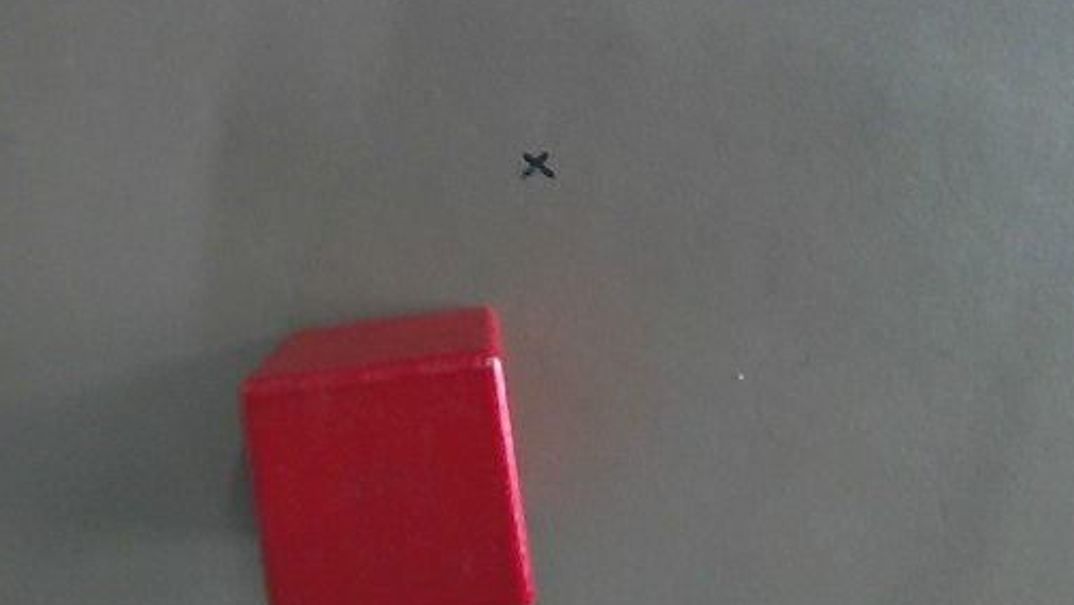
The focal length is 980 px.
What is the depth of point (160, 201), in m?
0.232
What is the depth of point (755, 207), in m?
0.229
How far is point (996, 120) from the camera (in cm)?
22.7
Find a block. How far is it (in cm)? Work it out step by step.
Location: (380, 446)
Endpoints: (254, 490), (514, 456)
Apparent size = √((514 − 254)² + (490 − 456)²) = 262 px
Actual size ≈ 4.8 cm
Distance = focal length × actual size / apparent size = 980 × 4.8 / 262 = 18.0 cm
